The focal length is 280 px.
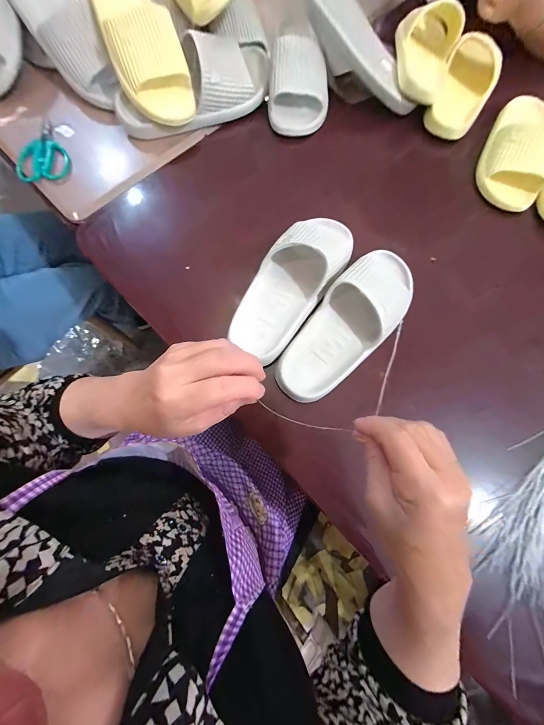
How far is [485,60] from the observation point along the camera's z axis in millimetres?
533

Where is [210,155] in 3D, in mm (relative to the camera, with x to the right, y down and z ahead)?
(-117, -394, 527)

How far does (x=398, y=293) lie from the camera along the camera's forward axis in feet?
1.308

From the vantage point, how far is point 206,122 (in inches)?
19.81

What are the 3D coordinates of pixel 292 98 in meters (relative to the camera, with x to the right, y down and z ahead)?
(0.037, -0.476, 0.498)

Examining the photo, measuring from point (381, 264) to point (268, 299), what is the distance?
0.181 meters

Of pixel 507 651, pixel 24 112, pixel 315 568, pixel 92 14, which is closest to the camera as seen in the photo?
pixel 507 651

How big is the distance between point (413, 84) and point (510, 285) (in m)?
0.390

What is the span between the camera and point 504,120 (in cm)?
50.2

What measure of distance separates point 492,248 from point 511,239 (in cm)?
3.4

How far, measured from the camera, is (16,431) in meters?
0.254

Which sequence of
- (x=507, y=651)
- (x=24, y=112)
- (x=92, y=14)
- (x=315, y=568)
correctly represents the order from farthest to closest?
(x=315, y=568) > (x=24, y=112) > (x=92, y=14) > (x=507, y=651)

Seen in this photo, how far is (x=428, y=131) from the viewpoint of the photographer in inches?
20.57

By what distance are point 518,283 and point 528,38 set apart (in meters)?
0.473

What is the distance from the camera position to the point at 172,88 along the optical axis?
46.5 cm

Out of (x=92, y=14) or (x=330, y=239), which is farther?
(x=92, y=14)

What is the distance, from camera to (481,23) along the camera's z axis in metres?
0.523

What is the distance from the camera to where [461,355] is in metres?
0.516

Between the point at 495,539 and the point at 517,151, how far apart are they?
59.9 centimetres

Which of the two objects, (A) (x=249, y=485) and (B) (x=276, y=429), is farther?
(B) (x=276, y=429)

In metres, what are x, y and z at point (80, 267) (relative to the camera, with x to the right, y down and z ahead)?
(-0.520, -0.259, 0.753)

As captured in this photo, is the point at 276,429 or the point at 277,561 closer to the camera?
the point at 277,561

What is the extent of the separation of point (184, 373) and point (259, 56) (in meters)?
0.674
